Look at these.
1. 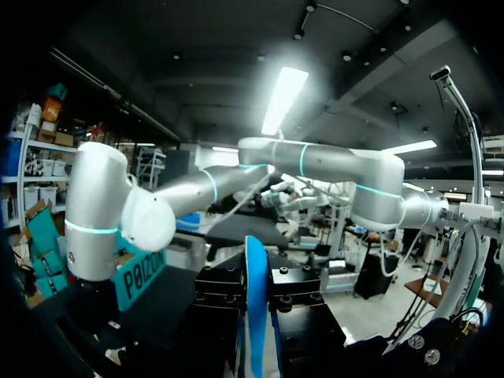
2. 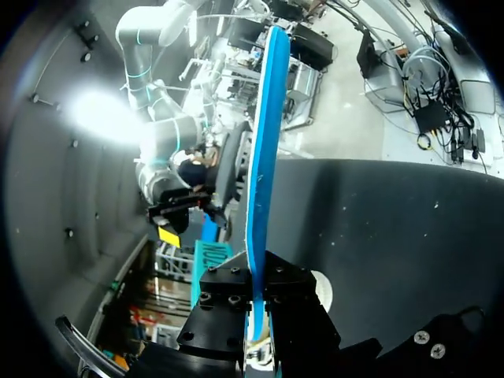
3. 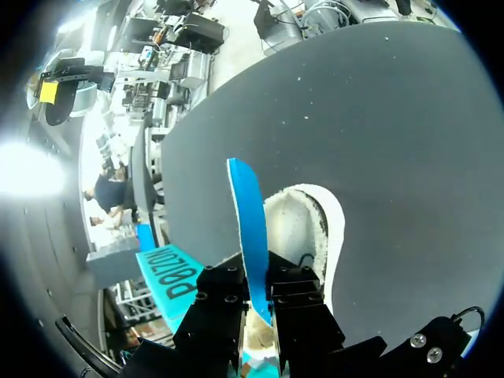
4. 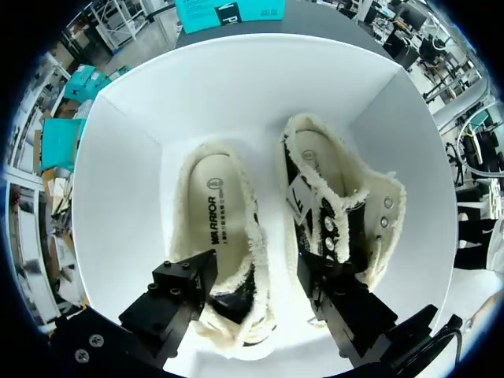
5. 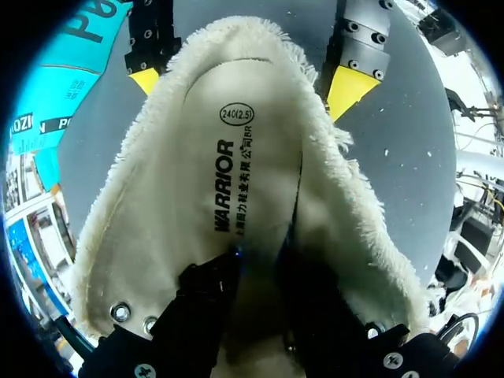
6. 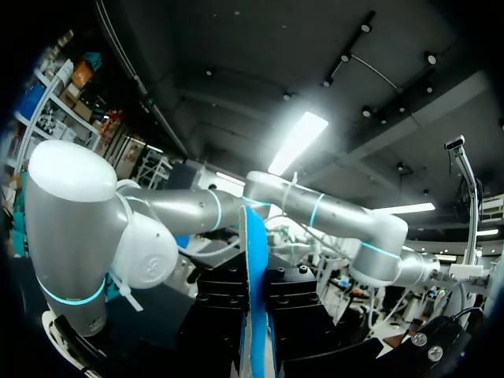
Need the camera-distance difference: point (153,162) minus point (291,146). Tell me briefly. About 1.60 m further away.
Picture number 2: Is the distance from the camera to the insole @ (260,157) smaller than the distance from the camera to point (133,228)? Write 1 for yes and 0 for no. 1
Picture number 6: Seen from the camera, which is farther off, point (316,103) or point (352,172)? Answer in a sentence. I'd go with point (352,172).
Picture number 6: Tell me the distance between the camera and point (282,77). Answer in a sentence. It's roughly 1.68 m from the lens.
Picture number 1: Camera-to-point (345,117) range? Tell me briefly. Depth: 3.37 m.
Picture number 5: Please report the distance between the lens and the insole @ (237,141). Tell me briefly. Approximately 0.08 m.
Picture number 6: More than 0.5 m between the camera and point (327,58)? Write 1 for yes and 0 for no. 1
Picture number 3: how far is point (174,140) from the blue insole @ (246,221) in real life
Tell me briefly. About 0.46 m apart.
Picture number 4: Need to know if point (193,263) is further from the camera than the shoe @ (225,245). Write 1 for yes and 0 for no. 0
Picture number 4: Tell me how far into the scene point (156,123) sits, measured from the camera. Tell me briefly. Maybe 0.16 m.
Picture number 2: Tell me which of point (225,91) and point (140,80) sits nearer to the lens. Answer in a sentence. That would be point (140,80).
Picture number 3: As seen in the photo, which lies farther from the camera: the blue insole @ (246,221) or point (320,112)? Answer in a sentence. It would be point (320,112).
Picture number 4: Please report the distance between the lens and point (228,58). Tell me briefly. Around 0.10 m.
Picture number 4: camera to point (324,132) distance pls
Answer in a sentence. It's about 0.17 m away.
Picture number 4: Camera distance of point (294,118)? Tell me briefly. Somewhere near 0.17 m.
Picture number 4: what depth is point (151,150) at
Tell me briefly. Approximately 0.18 m.
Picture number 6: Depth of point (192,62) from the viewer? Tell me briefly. 1.74 m.
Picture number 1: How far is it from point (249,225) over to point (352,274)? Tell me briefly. About 1.47 m, straight-line.
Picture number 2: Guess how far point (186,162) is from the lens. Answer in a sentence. I'd say 2.67 m.
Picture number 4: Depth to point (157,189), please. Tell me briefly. Close to 0.19 m.
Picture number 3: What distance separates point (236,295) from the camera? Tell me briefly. Roughly 0.07 m from the viewpoint.
